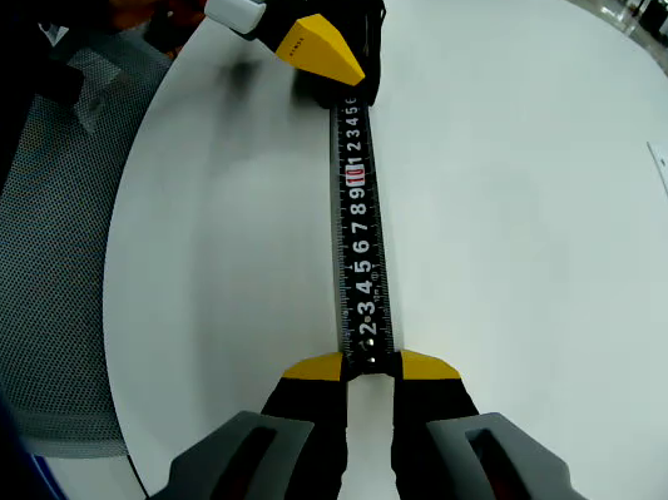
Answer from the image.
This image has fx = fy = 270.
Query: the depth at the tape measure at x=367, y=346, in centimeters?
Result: The depth is 10.6 cm.
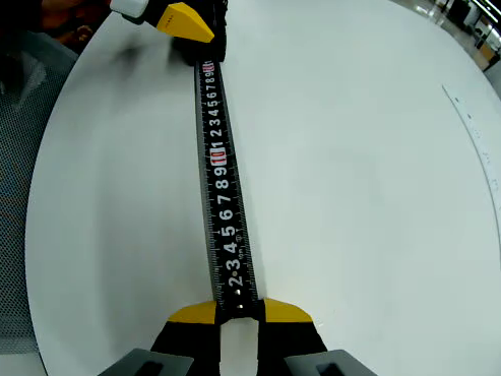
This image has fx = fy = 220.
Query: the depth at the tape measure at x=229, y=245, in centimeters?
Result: The depth is 11.5 cm.
